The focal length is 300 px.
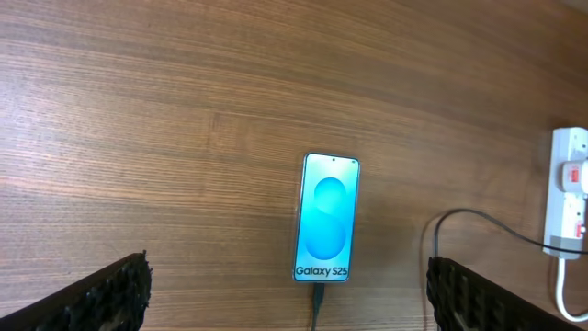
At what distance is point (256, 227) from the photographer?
32.7cm

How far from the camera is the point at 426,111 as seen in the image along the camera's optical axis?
0.41 metres

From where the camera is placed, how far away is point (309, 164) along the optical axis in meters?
0.34

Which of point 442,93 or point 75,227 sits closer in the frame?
point 75,227

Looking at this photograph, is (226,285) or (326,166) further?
(326,166)

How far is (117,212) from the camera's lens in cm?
28.4

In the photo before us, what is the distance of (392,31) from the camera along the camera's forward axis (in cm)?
39.0

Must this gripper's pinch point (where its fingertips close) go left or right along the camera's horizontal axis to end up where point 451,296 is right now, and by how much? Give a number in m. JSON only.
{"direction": "right", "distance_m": 0.047}

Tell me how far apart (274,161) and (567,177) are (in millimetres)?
451

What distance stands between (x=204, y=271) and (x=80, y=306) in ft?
0.85

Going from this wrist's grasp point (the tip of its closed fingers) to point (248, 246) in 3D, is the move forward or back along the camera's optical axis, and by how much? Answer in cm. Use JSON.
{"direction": "forward", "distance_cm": 22.8}

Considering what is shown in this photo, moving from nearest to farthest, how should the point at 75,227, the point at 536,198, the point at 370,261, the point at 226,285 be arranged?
the point at 75,227
the point at 226,285
the point at 370,261
the point at 536,198

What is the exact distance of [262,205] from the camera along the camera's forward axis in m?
0.33

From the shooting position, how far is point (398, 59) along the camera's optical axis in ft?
1.29

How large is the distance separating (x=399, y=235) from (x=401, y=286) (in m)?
0.07

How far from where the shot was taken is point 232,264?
317mm

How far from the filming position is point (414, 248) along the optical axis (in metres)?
0.39

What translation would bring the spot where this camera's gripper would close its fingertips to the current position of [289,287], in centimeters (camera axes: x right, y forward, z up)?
(-0.5, 24.2, -10.3)

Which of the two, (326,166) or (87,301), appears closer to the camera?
(87,301)

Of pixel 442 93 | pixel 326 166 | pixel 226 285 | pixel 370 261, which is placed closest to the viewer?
pixel 226 285

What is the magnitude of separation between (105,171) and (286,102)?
7.74 inches

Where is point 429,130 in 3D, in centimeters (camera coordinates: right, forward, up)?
(18.4, 40.6, 5.0)

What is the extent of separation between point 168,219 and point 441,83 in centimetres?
39.1

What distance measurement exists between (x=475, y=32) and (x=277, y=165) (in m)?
0.36

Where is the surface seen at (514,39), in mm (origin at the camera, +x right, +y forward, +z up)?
(347, 465, 201)

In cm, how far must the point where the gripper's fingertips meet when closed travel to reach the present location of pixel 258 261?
24.4

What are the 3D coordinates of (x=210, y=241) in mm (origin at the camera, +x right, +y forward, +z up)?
(-88, 311, -78)
